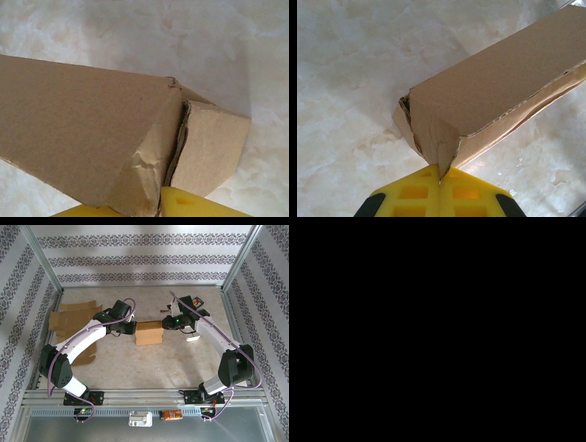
- end effector move to the box at <48, 110> (L/R, U/D, F/B): Left 3.6 centimeters / up 2.8 centimeters / forward 1.5 centimeters.
